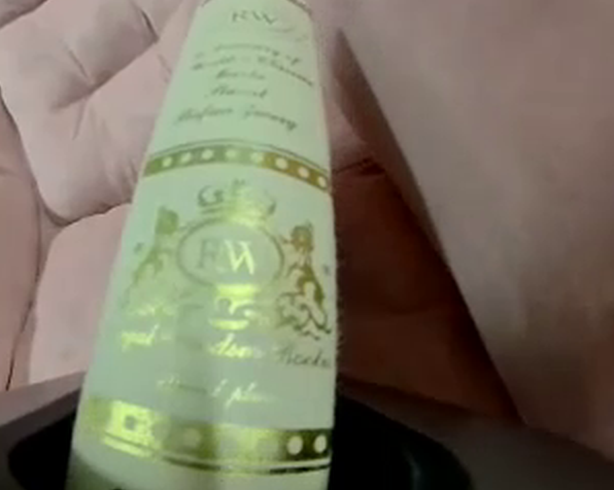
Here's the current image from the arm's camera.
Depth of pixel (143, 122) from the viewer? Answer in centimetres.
Approximately 28.1 centimetres.
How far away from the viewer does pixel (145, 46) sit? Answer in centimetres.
Approximately 26.8 centimetres.
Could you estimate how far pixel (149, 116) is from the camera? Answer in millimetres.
Approximately 279 millimetres.
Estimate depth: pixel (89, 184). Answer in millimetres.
Approximately 292 millimetres.
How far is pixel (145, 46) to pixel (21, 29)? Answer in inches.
Approximately 7.1 inches.
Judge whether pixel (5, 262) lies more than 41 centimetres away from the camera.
No.
